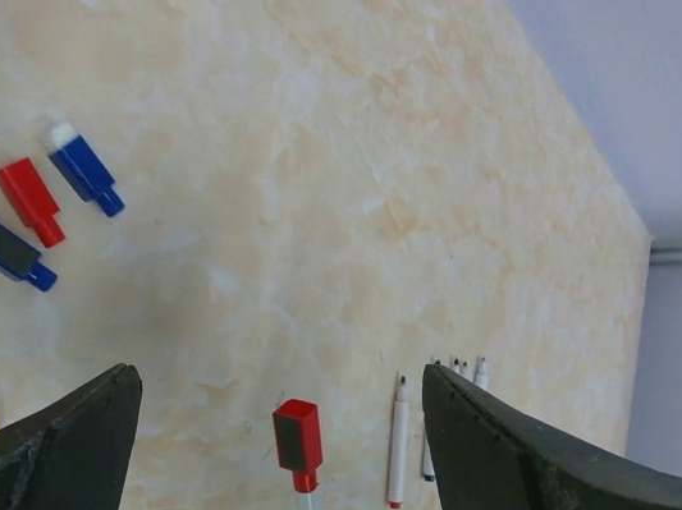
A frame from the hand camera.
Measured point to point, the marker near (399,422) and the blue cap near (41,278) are 9.9 inches apart.
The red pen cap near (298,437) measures 0.6 inches across.
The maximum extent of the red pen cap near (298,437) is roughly 1.4 inches.
